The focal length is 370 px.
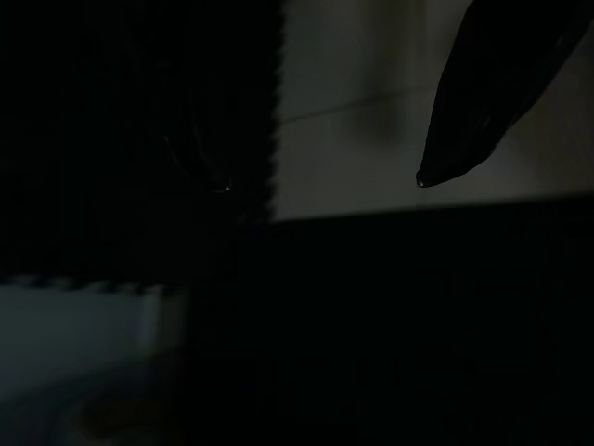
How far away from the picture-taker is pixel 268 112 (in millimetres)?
844

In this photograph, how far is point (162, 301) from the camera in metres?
0.801

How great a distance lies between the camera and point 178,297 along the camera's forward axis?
823 millimetres

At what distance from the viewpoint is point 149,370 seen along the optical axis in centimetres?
79.1

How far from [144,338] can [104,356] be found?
8.1 cm

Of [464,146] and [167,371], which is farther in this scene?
[167,371]

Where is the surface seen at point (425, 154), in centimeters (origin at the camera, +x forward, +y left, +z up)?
(10.7, -3.8, 2.2)

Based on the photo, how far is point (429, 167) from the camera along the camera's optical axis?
9.8 centimetres

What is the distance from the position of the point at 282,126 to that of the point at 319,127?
9.9 cm

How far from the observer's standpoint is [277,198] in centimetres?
82.2

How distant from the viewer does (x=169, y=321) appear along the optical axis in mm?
809

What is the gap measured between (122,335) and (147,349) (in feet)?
0.200

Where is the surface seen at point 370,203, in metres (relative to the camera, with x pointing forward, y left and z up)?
(0.732, -0.147, 0.053)

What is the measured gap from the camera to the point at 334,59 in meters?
0.829

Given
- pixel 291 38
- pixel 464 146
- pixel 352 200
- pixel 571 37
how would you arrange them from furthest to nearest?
1. pixel 291 38
2. pixel 352 200
3. pixel 464 146
4. pixel 571 37

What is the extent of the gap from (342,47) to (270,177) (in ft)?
1.095

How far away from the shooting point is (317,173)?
2.594ft

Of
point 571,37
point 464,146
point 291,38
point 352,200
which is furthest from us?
point 291,38

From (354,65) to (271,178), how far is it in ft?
1.011

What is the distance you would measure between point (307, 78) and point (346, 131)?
0.595 feet

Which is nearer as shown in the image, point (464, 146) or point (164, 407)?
point (464, 146)

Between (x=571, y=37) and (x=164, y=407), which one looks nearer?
(x=571, y=37)

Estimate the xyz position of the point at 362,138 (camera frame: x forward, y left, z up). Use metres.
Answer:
(0.762, -0.136, 0.188)
